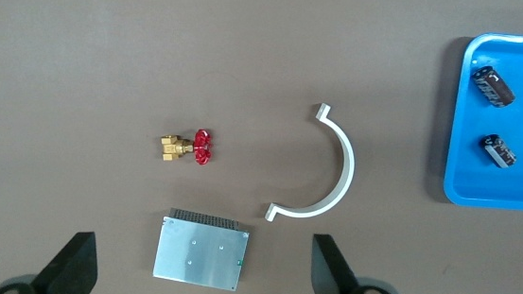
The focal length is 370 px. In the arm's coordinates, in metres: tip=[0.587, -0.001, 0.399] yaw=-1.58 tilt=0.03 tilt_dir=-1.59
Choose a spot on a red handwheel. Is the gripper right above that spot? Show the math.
Red handwheel: at (201, 145)
Going straight down, the gripper lands at: (213, 133)
Offset right in the picture ≈ -0.016 m
Offset up in the picture ≈ -0.012 m
Picture right, in the arm's axes = (cos(yaw), sin(yaw)) = (cos(-1.58), sin(-1.58)) = (-0.009, -1.000)
Picture up, in the arm's axes = (-sin(yaw), cos(yaw)) = (1.000, -0.009)
Move = offset right × picture right + offset up × picture up = -0.016 × (-0.009, -1.000) + (-0.012) × (1.000, -0.009) = (-0.012, 0.016) m
New position = tip + move = (0.587, -0.001) + (-0.012, 0.016) = (0.575, 0.015) m
Length of the move = √((-0.012)² + 0.016²) = 0.02000 m
Lined up (within 0.02 m)? 0.02000 ≥ 0.02, so no
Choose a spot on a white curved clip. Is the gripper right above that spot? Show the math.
White curved clip: at (340, 189)
Going straight down, the gripper lands at: (213, 133)
Offset right in the picture ≈ 0.194 m
Offset up in the picture ≈ -0.090 m
Picture right, in the arm's axes = (cos(yaw), sin(yaw)) = (cos(-1.58), sin(-1.58)) = (-0.009, -1.000)
Picture up, in the arm's axes = (-sin(yaw), cos(yaw)) = (1.000, -0.009)
Move = offset right × picture right + offset up × picture up = 0.194 × (-0.009, -1.000) + (-0.090) × (1.000, -0.009) = (-0.092, -0.193) m
New position = tip + move = (0.587, -0.001) + (-0.092, -0.193) = (0.495, -0.194) m
Length of the move = √((-0.092)² + (-0.193)²) = 0.214 m
Lined up (within 0.02 m)? 0.214 ≥ 0.02, so no
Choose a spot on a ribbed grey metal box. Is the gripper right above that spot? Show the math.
Ribbed grey metal box: at (201, 246)
Going straight down, the gripper lands at: (213, 133)
Offset right in the picture ≈ -0.021 m
Offset up in the picture ≈ -0.166 m
Picture right, in the arm's axes = (cos(yaw), sin(yaw)) = (cos(-1.58), sin(-1.58)) = (-0.009, -1.000)
Picture up, in the arm's axes = (-sin(yaw), cos(yaw)) = (1.000, -0.009)
Move = offset right × picture right + offset up × picture up = -0.021 × (-0.009, -1.000) + (-0.166) × (1.000, -0.009) = (-0.166, 0.022) m
New position = tip + move = (0.587, -0.001) + (-0.166, 0.022) = (0.421, 0.021) m
Length of the move = √((-0.166)² + 0.022²) = 0.167 m
Lined up (within 0.02 m)? 0.167 ≥ 0.02, so no
